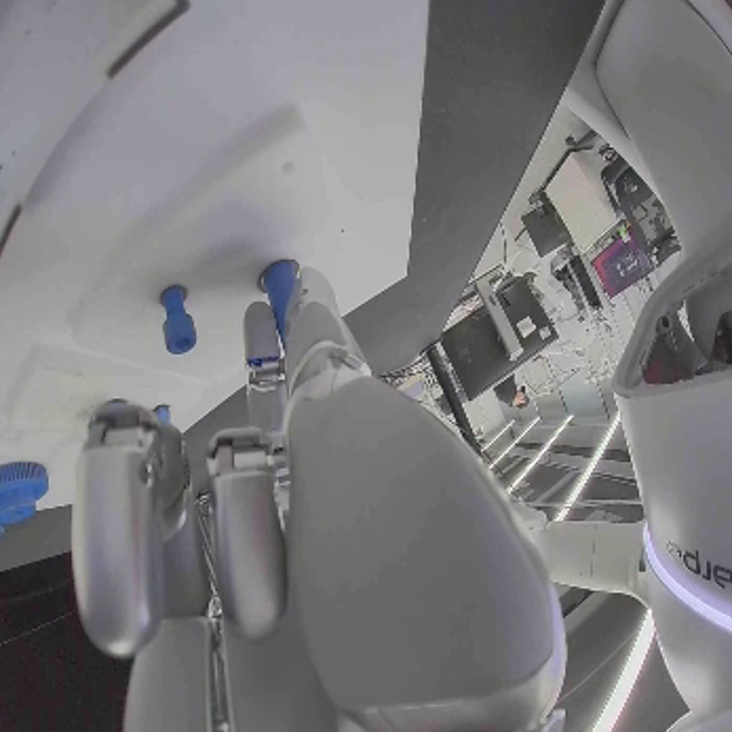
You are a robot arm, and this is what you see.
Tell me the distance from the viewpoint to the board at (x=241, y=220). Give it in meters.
0.101 meters.
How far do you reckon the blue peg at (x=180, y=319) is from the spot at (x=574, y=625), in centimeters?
381.6 centimeters.
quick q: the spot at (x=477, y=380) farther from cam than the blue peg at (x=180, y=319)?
Yep.
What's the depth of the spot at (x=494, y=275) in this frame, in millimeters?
1236 millimeters.
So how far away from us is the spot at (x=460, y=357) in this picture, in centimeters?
132.4 centimeters.
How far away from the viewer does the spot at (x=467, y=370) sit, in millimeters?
1309 millimeters.
